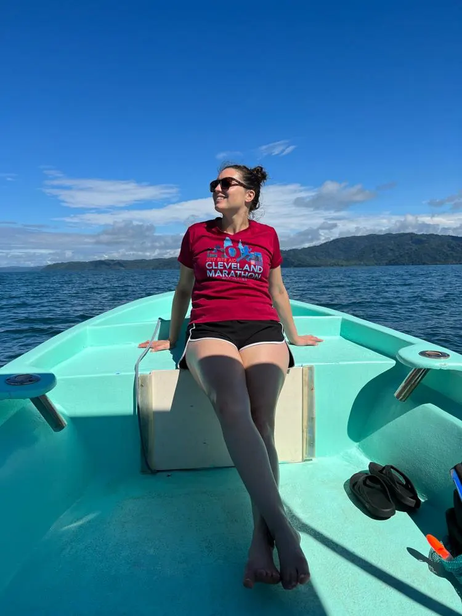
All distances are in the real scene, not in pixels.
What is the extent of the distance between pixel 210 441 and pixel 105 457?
560 millimetres

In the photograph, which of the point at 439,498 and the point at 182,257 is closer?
the point at 439,498

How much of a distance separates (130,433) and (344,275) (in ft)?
170

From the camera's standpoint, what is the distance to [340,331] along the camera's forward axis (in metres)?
3.24

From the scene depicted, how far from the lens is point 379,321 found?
1263cm

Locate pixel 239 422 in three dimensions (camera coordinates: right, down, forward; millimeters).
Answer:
(31, 425, 1436)

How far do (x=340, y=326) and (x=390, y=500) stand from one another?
5.57ft

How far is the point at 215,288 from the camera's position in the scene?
207cm

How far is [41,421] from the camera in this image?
5.91ft

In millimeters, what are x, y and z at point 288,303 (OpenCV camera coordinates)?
(365, -29, 2459)

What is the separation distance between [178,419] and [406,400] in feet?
4.03

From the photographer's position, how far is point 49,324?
39.3 feet

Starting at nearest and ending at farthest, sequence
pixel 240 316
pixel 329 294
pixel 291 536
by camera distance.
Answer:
pixel 291 536
pixel 240 316
pixel 329 294

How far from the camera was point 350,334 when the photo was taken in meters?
3.06

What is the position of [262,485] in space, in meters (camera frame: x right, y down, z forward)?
(0.10, 0.58, 1.27)

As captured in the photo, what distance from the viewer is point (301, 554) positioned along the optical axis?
1180 millimetres

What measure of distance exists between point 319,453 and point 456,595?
975 millimetres

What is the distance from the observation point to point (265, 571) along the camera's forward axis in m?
1.17

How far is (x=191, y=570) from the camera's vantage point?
1.39 meters

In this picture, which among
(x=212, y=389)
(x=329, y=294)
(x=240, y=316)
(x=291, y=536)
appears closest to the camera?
(x=291, y=536)

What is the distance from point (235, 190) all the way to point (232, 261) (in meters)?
0.42

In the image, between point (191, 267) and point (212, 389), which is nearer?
point (212, 389)
